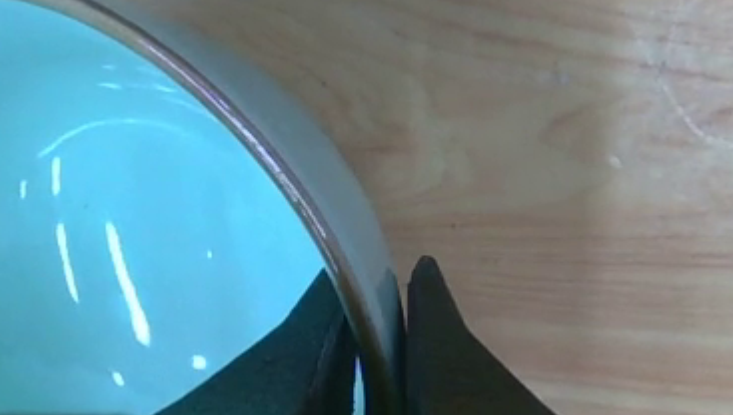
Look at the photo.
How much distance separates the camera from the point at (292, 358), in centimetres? ~9.9 centimetres
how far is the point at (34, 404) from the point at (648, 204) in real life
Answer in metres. ~0.124 metres
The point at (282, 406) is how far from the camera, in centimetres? ~8.6 centimetres
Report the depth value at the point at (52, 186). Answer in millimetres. ~157 millimetres
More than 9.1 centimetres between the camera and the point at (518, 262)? yes
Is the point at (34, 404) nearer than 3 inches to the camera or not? no
